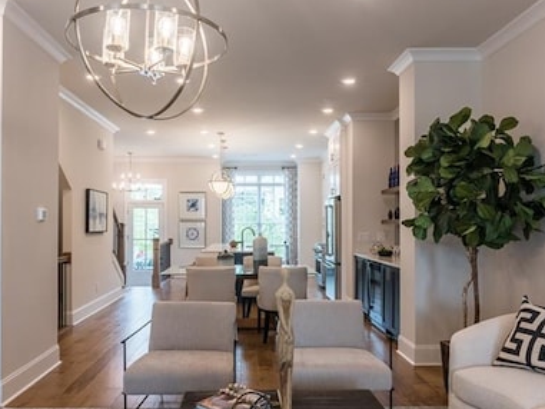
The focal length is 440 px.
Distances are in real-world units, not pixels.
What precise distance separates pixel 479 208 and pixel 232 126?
208 inches

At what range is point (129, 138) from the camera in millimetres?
8935

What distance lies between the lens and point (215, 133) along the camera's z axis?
8569mm

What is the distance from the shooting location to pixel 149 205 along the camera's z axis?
1157 centimetres

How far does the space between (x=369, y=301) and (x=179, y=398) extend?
11.4 ft

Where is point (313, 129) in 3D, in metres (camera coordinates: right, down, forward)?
(0.76, -1.39, 8.35)

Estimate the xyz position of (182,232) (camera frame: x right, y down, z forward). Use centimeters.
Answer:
(-240, 75, 1160)

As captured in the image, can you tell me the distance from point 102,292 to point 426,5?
6.28 metres

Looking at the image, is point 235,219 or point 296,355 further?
point 235,219

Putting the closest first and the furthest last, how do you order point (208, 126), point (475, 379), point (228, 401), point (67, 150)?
point (228, 401) < point (475, 379) < point (67, 150) < point (208, 126)

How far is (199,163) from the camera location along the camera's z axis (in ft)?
38.4

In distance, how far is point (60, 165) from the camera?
19.0 ft

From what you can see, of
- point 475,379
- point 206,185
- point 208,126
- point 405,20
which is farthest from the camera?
point 206,185

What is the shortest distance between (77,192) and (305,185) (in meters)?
6.97

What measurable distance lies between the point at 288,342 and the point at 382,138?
553 cm

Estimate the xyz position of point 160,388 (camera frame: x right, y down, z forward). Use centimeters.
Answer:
(-76, 124, 291)

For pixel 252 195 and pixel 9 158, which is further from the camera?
pixel 252 195

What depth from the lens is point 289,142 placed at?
9.72m

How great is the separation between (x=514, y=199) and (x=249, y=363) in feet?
9.30

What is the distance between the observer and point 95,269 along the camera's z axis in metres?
6.95

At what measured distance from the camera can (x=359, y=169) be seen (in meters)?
6.91

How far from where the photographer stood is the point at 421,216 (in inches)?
147

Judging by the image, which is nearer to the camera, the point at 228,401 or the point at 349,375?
the point at 228,401
